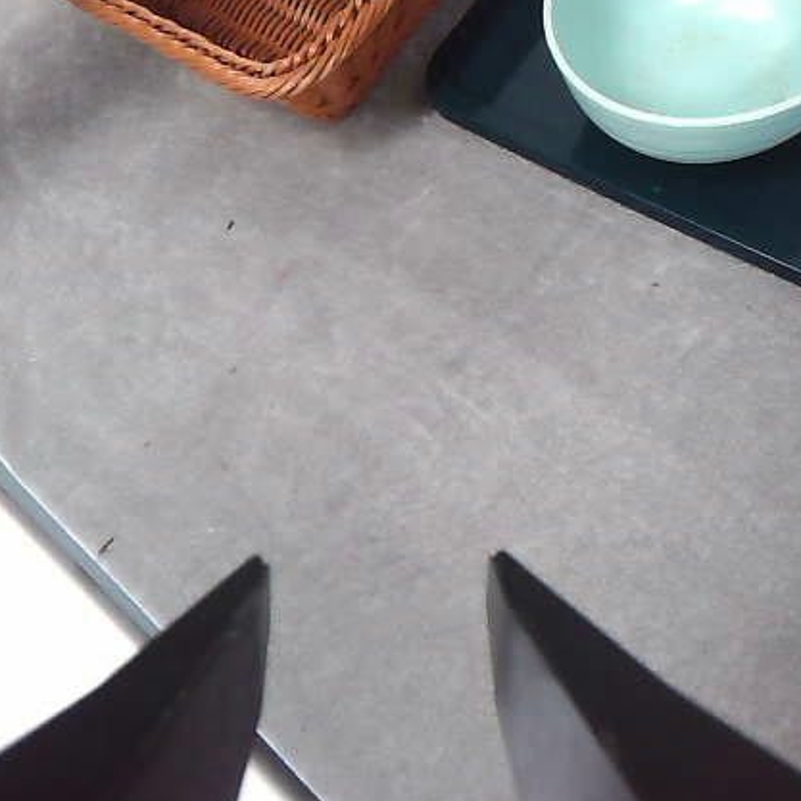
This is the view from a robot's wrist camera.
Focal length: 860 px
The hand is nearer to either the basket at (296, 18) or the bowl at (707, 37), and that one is the bowl.
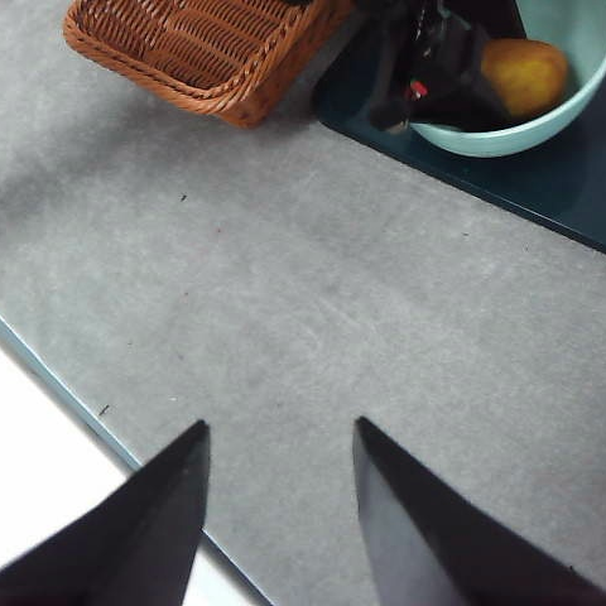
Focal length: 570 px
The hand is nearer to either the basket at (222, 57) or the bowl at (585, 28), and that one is the bowl.
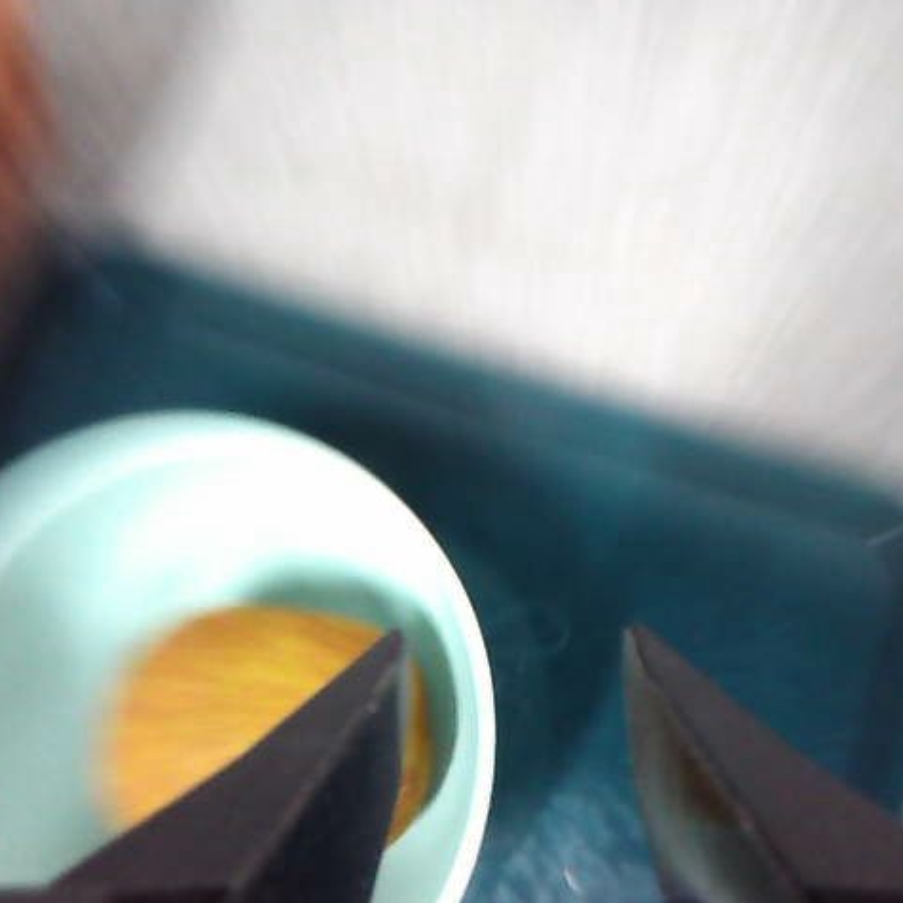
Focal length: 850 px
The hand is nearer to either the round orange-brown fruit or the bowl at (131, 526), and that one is the round orange-brown fruit.
